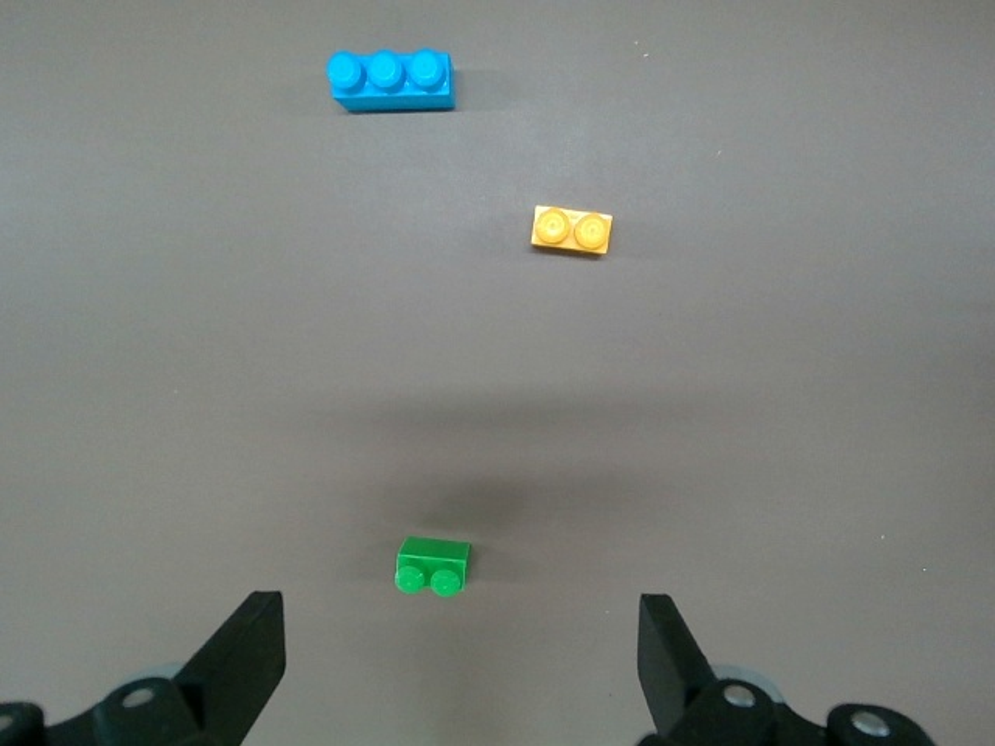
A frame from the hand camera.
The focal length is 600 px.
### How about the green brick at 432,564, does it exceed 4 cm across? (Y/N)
Y

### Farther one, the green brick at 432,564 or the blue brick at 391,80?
the green brick

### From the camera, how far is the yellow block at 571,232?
approx. 48.3 cm

